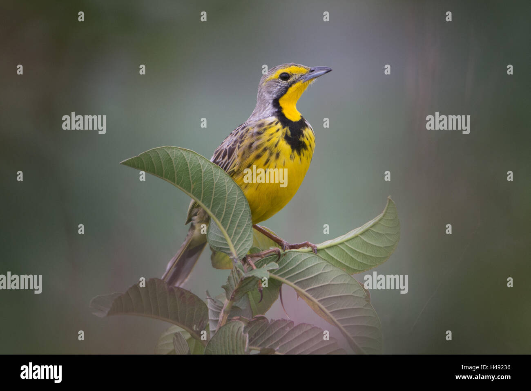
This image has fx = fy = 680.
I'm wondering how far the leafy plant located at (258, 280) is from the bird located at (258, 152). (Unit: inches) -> 6.4 inches
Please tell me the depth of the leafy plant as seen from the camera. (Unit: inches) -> 15.0 inches
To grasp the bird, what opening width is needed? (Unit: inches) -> 2.7 inches
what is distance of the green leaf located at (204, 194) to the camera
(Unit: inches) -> 15.0 inches
